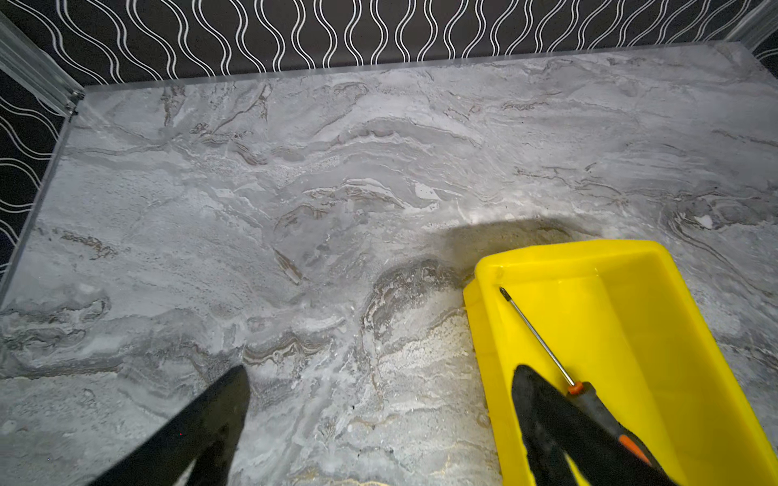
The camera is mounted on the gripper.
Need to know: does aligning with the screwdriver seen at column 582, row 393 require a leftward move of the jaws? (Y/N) N
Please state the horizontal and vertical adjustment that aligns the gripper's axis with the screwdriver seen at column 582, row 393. Move 18.0 cm right and 14.4 cm down.
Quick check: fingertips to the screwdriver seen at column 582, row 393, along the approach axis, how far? 9.2 cm more.
